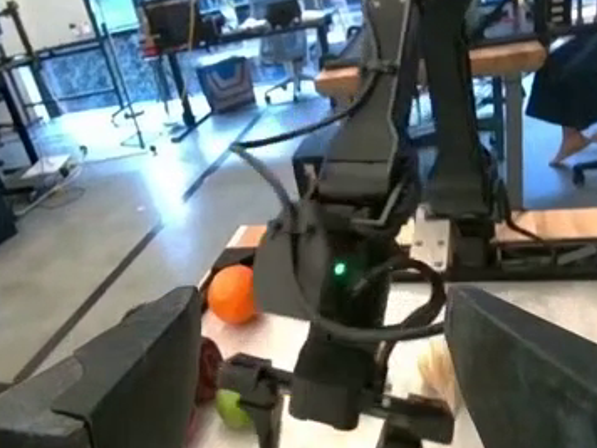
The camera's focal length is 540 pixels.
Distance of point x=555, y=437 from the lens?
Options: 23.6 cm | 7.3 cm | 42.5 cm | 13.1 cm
7.3 cm
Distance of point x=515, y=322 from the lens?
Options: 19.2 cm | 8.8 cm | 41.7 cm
8.8 cm
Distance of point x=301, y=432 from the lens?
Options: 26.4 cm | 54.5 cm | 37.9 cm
54.5 cm
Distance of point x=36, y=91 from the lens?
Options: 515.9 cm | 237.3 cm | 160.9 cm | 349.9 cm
515.9 cm
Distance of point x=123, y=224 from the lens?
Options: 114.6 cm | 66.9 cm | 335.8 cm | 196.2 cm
335.8 cm
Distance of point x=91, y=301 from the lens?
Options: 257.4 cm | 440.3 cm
257.4 cm
